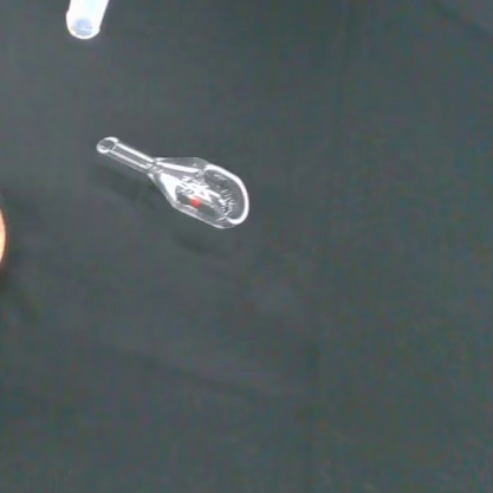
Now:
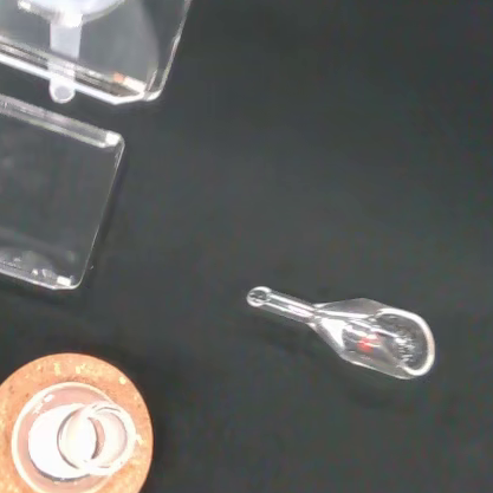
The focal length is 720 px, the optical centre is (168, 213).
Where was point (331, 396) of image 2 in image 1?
[161, 236]
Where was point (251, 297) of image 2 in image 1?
[100, 145]
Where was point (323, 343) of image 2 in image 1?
[159, 194]
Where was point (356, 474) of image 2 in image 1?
[176, 299]
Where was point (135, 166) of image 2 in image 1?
[2, 19]
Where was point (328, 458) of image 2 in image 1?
[154, 284]
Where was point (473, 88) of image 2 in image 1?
[302, 10]
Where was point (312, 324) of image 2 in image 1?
[151, 175]
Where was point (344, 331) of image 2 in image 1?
[178, 187]
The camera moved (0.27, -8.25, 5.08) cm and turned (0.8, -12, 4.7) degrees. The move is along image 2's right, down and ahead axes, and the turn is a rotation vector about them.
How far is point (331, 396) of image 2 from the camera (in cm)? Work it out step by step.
Match in image 1: (161, 236)
Lens distortion: small
Without the rotation = (161, 236) rotated by (-0.8, 12, -4.7) degrees = (316, 241)
Parallax in y = 241 − 396 = -155 px
Pixels from centre = 241 − 213 = 28 px
Depth = (focal length × move down − pixels from centre × move ahead) / parallax = (720 × (-8.25) − 28 × 5.08) / (-155) = (-5940 − 142.24) / (-155) = -6082.24 / (-155) = 39.2 cm
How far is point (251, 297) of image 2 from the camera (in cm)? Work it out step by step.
Match in image 1: (100, 145)
Lens distortion: small
Without the rotation = (100, 145) rotated by (-0.8, 12, -4.7) degrees = (246, 155)
Parallax in y = 155 − 297 = -142 px
Pixels from centre = 155 − 213 = -58 px
Depth = (focal length × move down − pixels from centre × move ahead) / parallax = (720 × (-8.25) − (-58) × 5.08) / (-142) = (-5940 − (-294.64)) / (-142) = -5645.36 / (-142) = 39.8 cm
